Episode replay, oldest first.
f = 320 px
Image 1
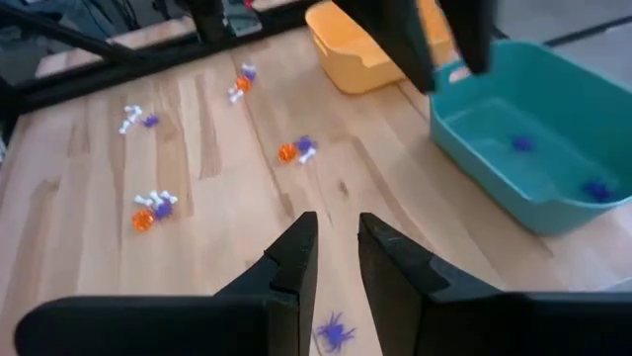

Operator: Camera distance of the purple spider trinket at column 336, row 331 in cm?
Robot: Roughly 27.7cm.
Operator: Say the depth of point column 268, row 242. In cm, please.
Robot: Somewhere near 33.8cm.
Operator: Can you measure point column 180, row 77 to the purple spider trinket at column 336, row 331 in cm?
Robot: ~48.1cm
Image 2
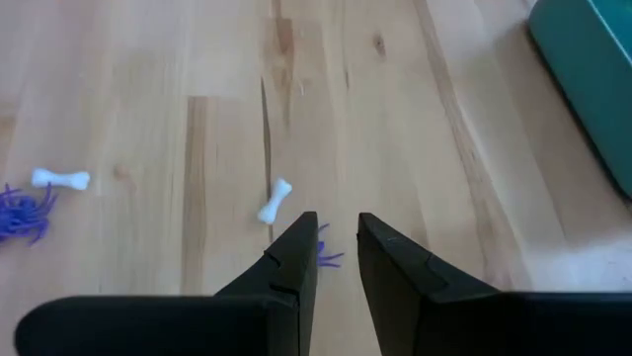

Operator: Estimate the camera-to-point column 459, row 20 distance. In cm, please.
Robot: Its depth is about 24.8cm.
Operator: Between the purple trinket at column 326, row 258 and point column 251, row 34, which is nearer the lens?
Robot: Closer: the purple trinket at column 326, row 258
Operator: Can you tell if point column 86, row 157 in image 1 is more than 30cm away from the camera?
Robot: yes
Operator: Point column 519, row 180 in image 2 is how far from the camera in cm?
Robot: I'd estimate 20.1cm.
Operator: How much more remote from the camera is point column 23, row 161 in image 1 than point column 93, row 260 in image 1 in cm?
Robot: By about 11.9cm.
